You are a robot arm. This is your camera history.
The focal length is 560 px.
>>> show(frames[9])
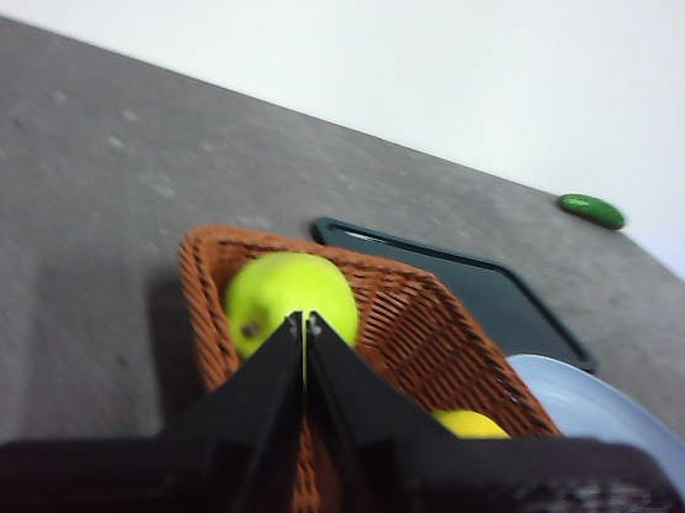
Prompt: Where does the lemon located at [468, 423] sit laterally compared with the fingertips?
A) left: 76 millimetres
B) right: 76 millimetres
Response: B)

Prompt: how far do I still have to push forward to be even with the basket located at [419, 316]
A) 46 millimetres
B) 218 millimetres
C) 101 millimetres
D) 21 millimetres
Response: B)

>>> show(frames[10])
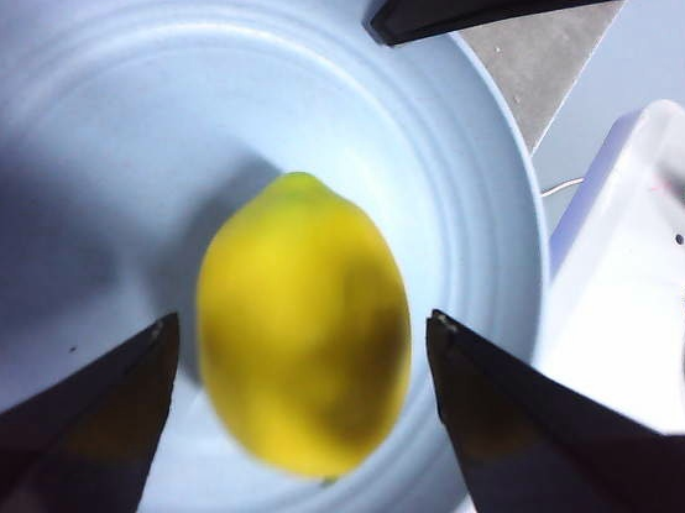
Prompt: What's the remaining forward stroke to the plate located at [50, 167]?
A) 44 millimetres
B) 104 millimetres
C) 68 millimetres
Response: C)

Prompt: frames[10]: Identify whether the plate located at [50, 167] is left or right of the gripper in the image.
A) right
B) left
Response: B)

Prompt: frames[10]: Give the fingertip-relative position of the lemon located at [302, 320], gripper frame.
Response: Left: 1 millimetre; up: 1 millimetre; forward: 2 millimetres

